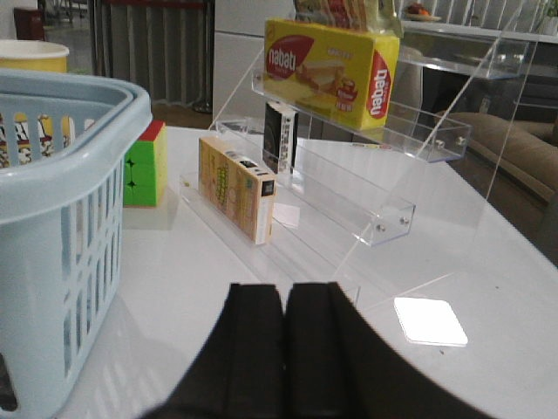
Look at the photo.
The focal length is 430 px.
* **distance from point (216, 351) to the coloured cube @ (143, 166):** 48.1 centimetres.
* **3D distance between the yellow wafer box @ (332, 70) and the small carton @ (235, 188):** 17.2 centimetres.
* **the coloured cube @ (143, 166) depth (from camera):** 53.5 centimetres.
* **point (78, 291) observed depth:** 28.0 centimetres.
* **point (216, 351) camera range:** 8.5 centimetres.
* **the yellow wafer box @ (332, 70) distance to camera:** 46.8 centimetres.
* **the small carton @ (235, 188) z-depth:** 50.6 centimetres.
